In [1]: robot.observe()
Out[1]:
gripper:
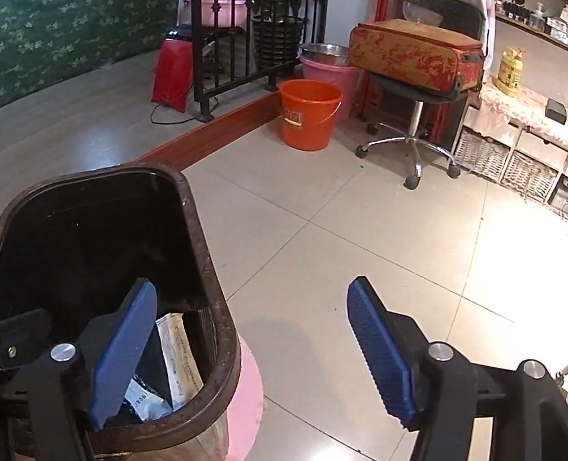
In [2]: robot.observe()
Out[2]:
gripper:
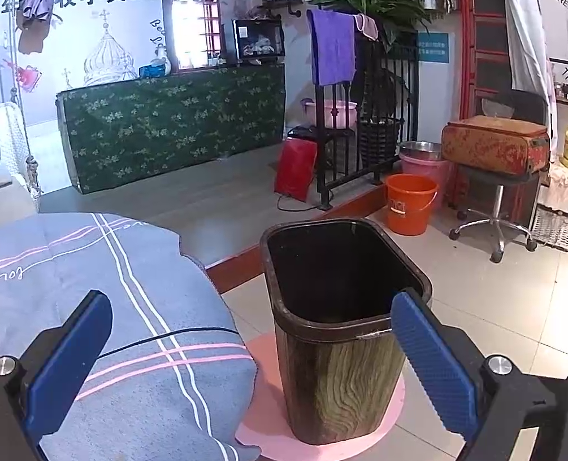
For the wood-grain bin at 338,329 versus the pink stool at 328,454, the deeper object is the pink stool.
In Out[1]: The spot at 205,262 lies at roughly 10.0in from the camera.
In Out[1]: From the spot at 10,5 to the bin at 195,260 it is 87.6in.
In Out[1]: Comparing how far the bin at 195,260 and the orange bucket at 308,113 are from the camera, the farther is the orange bucket.
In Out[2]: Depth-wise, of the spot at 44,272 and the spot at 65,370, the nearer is the spot at 65,370.
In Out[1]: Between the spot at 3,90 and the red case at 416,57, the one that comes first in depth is the red case at 416,57.
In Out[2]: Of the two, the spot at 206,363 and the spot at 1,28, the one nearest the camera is the spot at 206,363.
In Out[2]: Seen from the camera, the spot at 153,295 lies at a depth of 13.8in.
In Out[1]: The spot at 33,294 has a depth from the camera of 11.7in.
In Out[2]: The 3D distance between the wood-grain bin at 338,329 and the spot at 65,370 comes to 12.6in.
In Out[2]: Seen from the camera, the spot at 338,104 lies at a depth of 65.4in.
